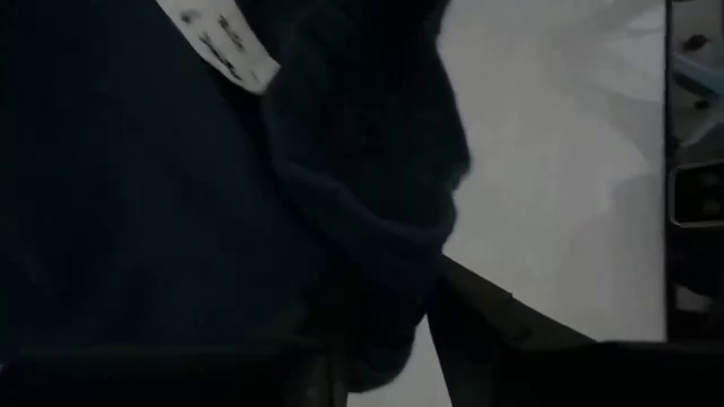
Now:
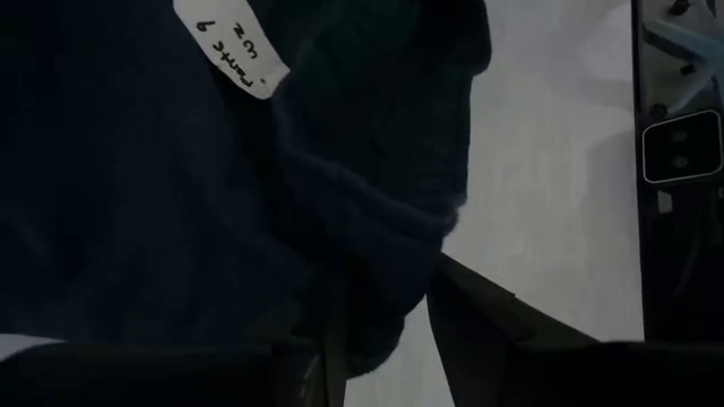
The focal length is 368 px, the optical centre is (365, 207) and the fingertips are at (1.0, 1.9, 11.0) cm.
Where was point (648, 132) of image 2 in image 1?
[679, 173]
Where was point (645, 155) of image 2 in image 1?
[674, 195]
